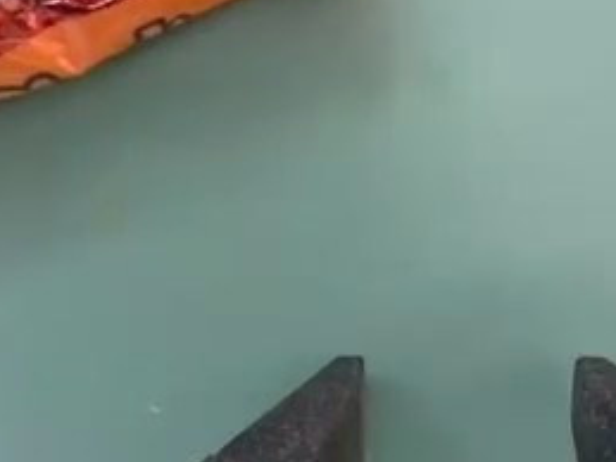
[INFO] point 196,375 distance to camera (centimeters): 11
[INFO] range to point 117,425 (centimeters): 11
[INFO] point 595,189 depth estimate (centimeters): 11
